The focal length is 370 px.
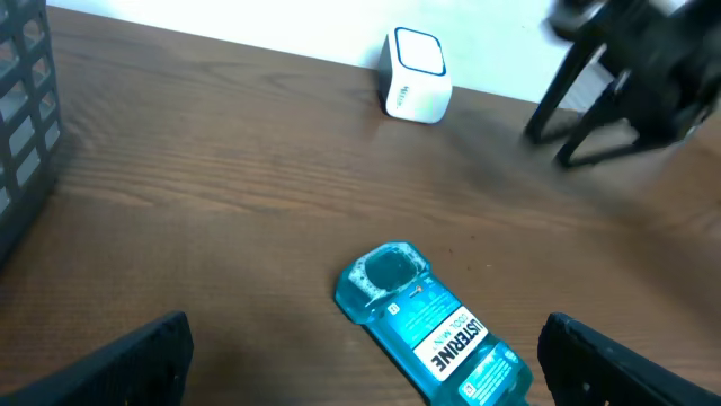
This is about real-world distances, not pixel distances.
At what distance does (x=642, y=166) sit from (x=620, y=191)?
0.507 ft

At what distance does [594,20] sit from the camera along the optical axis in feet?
0.68

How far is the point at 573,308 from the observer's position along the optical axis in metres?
0.33

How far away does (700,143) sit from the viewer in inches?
32.96

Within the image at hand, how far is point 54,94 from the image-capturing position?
24.2cm

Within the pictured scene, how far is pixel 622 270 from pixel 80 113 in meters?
0.57

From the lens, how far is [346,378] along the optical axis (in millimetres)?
228

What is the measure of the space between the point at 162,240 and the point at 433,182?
0.28 m

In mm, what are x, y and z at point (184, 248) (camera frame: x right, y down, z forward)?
(-129, 33, 262)

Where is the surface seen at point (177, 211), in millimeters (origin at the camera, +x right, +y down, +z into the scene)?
(-145, 6, 284)

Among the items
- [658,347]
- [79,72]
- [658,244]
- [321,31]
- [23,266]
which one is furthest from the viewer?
[321,31]

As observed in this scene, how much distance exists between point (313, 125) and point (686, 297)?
1.488ft

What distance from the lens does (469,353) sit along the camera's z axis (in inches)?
9.18

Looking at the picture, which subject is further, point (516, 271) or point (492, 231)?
point (492, 231)

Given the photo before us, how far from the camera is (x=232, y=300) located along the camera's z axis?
24.4 centimetres

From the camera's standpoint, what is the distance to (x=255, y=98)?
1.432 feet

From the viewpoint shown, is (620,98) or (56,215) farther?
(56,215)
